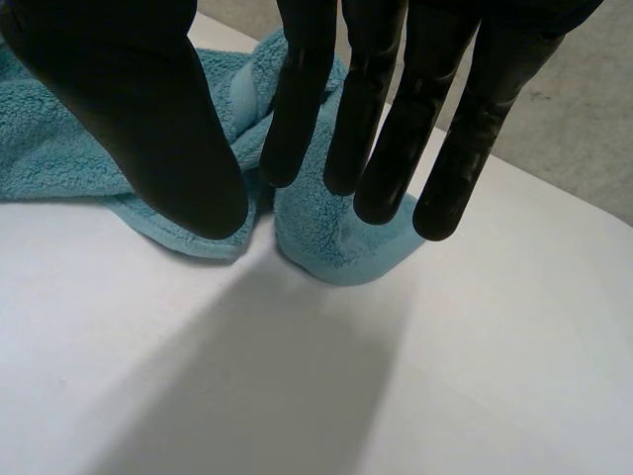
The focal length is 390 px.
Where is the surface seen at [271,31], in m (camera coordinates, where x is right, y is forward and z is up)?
(-0.075, 0.704, 0.369)

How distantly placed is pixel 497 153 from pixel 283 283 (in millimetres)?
502

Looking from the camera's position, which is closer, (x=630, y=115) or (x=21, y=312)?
(x=21, y=312)

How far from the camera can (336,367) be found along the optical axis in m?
0.273

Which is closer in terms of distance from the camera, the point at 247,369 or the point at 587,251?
the point at 247,369

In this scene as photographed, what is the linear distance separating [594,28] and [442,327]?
499 millimetres

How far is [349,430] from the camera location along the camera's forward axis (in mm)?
243

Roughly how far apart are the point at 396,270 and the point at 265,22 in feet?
1.842

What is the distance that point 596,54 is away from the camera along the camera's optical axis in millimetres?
543

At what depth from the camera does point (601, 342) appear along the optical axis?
0.379 metres

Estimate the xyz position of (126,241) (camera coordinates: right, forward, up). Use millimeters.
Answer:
(-141, 293, -6)

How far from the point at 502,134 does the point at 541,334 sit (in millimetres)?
385

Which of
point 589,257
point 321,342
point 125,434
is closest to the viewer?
point 125,434

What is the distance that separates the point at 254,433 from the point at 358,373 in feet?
0.279

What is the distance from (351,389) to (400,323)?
0.078m

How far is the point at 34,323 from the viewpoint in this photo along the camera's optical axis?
9.18 inches

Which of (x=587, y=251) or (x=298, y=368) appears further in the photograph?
(x=587, y=251)

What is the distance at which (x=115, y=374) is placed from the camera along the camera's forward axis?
0.737ft

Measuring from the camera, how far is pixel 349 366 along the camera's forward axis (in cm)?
27.7

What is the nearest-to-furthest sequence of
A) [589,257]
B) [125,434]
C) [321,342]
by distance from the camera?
[125,434]
[321,342]
[589,257]

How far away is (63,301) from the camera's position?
248mm

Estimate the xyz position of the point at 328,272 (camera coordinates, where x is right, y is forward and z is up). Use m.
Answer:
(0.013, 0.325, -0.032)

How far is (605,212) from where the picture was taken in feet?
2.035
